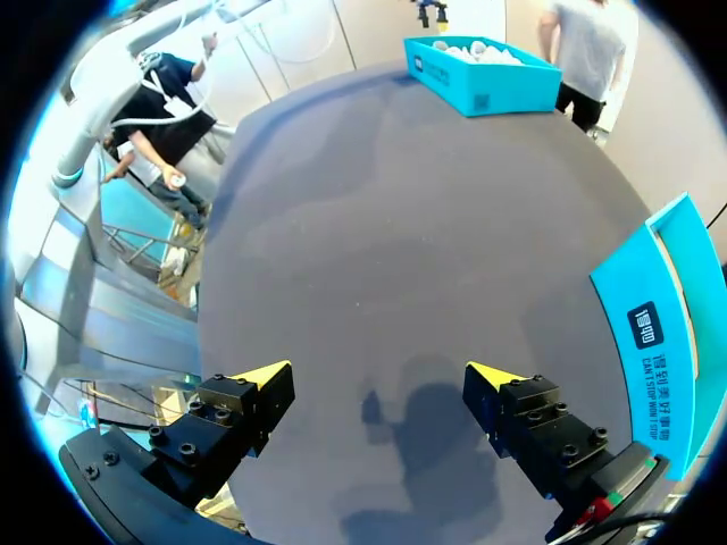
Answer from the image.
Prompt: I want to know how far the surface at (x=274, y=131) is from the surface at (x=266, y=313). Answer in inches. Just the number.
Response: 21.9

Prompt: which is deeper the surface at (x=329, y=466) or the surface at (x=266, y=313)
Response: surface at (x=266, y=313)

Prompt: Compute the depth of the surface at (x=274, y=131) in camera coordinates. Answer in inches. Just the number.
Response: 21.9

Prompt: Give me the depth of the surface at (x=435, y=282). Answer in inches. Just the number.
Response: 11.7

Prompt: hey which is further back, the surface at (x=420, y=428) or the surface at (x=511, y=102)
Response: surface at (x=511, y=102)

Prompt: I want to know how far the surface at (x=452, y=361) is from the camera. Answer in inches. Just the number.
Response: 10.1

